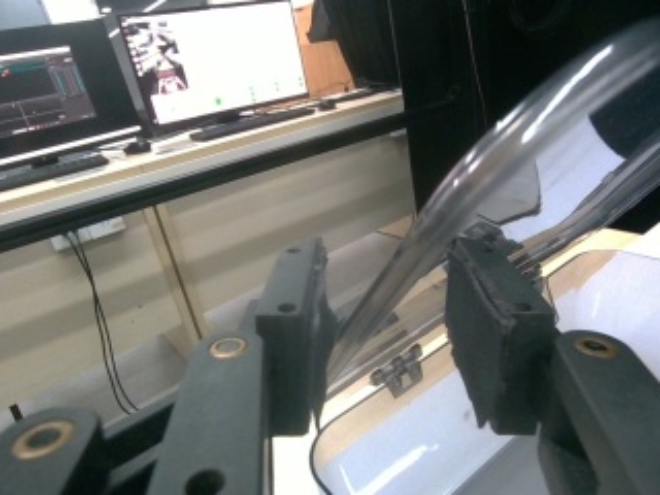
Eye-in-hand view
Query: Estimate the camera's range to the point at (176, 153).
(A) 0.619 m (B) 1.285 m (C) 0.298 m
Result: (B)
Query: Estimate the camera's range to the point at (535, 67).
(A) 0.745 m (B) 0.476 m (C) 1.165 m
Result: (C)
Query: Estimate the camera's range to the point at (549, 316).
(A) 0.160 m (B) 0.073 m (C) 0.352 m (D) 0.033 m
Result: (B)
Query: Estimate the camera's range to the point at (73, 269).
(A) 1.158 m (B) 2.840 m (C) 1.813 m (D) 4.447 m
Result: (A)
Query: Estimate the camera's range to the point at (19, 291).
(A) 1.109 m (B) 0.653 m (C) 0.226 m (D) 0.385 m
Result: (A)
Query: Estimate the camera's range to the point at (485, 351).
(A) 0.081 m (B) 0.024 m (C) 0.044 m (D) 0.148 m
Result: (A)
